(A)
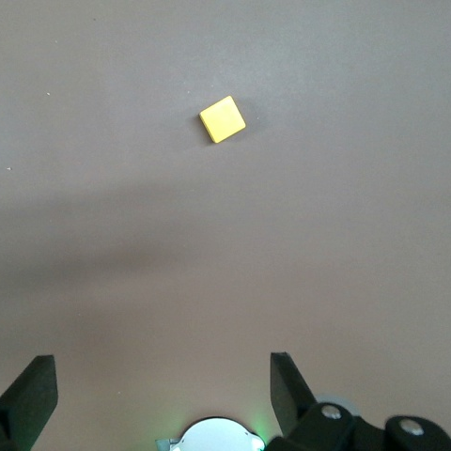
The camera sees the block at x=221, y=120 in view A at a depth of 20.8 inches.
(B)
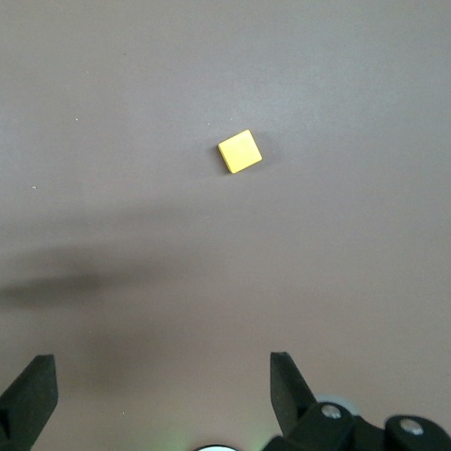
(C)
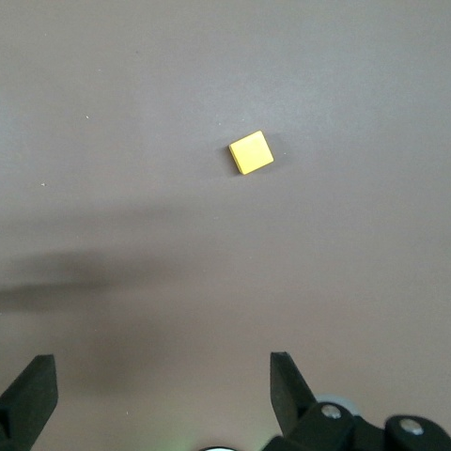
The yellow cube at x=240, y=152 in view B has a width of 2.2 inches.
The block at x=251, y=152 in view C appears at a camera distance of 21.6 inches.
